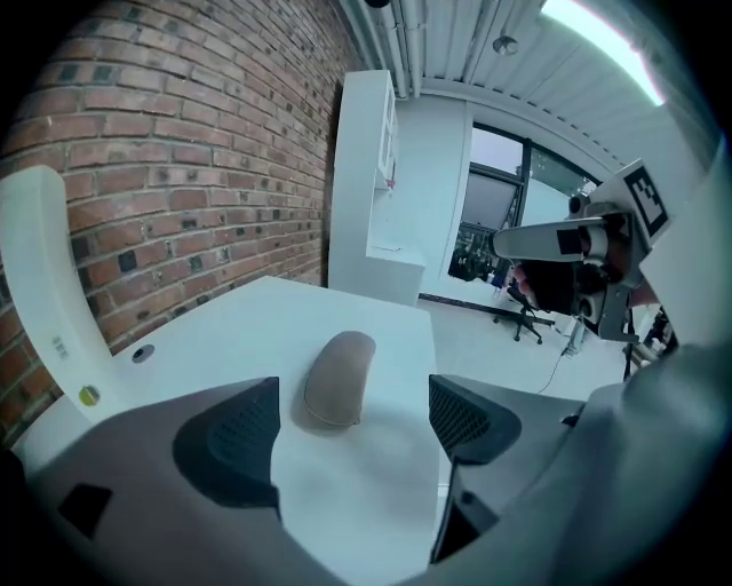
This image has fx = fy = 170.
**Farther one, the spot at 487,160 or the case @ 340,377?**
the spot at 487,160

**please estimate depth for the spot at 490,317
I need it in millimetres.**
approx. 2037 mm

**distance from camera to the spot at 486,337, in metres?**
approx. 1.636 m

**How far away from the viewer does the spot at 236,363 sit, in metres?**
approx. 0.248 m

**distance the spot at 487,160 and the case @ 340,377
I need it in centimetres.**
approx. 298.5 cm

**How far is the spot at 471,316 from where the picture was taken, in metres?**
approx. 2.022 m

